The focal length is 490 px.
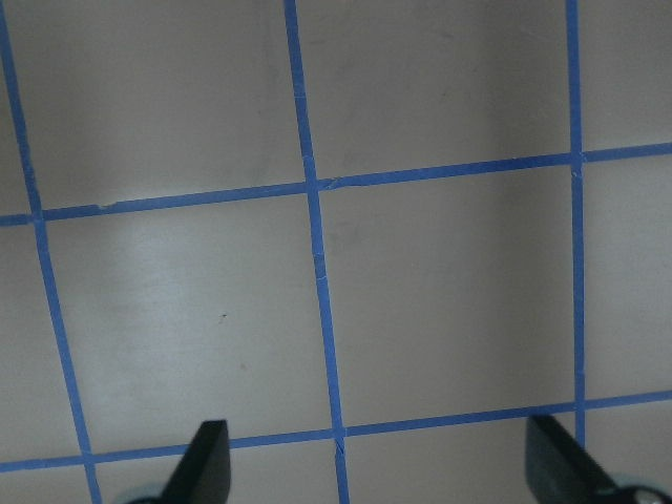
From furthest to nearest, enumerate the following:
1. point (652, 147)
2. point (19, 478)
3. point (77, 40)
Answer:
point (19, 478) > point (652, 147) > point (77, 40)

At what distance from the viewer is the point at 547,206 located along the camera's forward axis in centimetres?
44.5

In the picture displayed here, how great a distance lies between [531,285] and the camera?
1.499 ft

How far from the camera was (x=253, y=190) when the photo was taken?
0.436 metres

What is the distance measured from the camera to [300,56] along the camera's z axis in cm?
41.7

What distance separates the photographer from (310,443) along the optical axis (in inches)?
18.88

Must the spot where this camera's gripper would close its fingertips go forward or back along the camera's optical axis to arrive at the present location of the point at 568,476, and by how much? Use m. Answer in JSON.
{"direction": "back", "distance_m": 0.043}

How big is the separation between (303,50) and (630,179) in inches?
12.35

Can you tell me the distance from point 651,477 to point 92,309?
1.890ft

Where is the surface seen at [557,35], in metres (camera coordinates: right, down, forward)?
(0.188, -0.187, 0.419)

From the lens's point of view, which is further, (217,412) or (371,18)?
(217,412)

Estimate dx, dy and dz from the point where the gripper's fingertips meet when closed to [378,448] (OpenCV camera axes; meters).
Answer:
(0.028, 0.137, 0.322)

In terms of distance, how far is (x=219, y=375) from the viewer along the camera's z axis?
465mm

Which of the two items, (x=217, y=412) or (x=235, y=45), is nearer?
(x=235, y=45)

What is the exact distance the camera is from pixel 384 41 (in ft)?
1.367

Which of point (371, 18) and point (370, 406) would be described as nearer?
point (371, 18)

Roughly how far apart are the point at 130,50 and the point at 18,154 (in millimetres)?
135

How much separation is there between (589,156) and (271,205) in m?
0.289

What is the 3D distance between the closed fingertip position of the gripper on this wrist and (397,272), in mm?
297

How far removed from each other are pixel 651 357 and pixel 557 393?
97 millimetres

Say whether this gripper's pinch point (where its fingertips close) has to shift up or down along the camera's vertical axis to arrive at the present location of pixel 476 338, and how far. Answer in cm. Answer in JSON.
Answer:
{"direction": "down", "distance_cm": 2.5}

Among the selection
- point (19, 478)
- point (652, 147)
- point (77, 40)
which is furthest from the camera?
point (19, 478)

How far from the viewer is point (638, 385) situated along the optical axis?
0.477 m

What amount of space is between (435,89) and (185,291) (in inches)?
11.33

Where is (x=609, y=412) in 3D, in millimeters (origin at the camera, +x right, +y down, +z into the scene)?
(268, 158, 481)

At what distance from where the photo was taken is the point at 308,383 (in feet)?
1.538

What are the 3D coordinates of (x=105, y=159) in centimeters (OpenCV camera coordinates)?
(-20.4, -8.2, 42.8)
